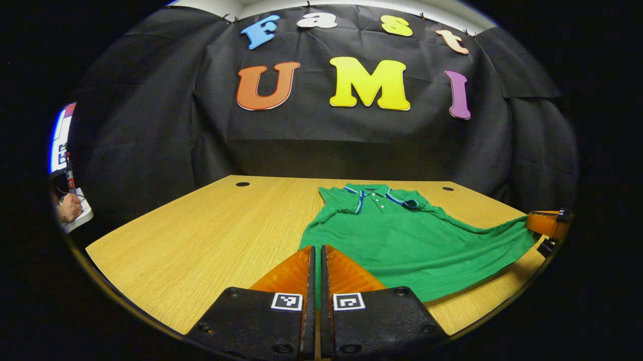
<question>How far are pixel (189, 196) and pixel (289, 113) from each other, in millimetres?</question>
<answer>approx 546 mm</answer>
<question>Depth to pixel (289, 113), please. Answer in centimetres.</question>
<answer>62.7 cm.</answer>
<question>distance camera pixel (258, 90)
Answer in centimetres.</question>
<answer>The camera is 59.6 cm from pixel (258, 90).</answer>
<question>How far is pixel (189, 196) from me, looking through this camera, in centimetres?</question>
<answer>Maybe 41.1 cm.</answer>
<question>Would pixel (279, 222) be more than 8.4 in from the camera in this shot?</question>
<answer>yes</answer>
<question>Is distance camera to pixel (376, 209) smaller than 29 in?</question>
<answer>yes</answer>
